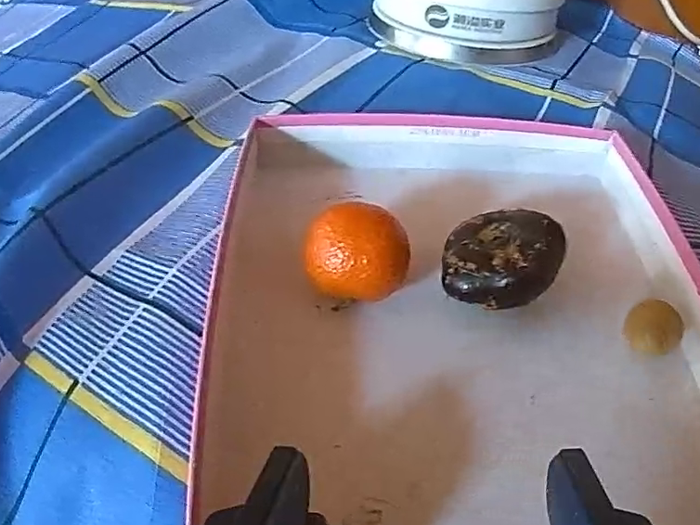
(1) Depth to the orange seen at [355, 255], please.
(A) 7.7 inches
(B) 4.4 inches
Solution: (A) 7.7 inches
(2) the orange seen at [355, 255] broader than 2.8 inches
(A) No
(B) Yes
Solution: (A) No
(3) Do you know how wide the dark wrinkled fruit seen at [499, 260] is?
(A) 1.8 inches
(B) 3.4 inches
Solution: (A) 1.8 inches
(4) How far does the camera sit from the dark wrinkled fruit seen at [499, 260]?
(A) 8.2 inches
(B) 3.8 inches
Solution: (A) 8.2 inches
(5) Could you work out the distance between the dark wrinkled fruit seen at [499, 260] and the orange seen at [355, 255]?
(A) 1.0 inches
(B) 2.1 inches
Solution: (B) 2.1 inches
